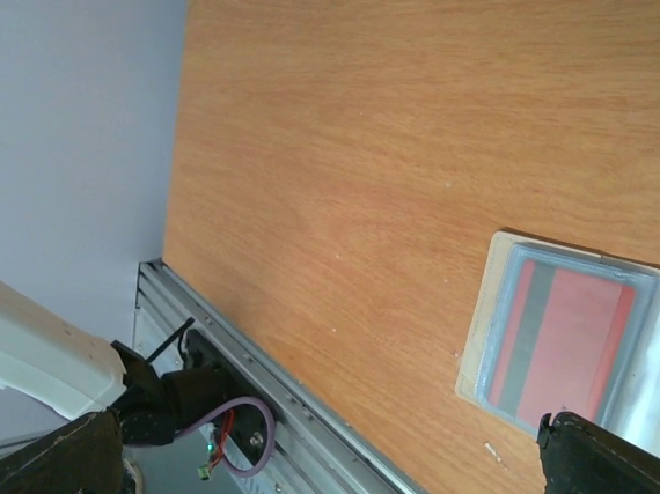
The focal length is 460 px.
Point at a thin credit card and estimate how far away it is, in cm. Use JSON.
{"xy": [567, 318], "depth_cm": 22.4}
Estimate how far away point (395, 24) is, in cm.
31.3
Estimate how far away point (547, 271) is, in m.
0.231
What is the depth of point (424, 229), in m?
0.301
